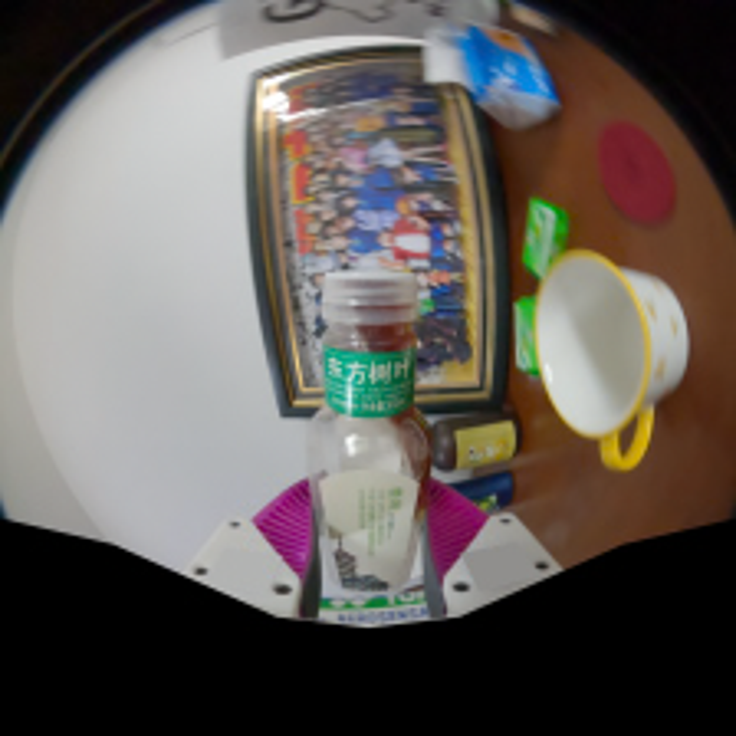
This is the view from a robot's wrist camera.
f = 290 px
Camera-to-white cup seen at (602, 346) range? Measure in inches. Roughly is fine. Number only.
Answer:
5
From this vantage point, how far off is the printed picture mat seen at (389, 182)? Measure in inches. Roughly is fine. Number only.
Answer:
12
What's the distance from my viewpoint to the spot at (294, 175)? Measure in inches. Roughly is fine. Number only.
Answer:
13
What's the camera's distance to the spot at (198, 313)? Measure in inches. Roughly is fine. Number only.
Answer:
17
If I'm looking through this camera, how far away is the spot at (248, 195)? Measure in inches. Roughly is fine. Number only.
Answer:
12
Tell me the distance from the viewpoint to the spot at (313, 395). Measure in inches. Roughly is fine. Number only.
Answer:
17
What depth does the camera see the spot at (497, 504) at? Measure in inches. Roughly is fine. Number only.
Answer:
14
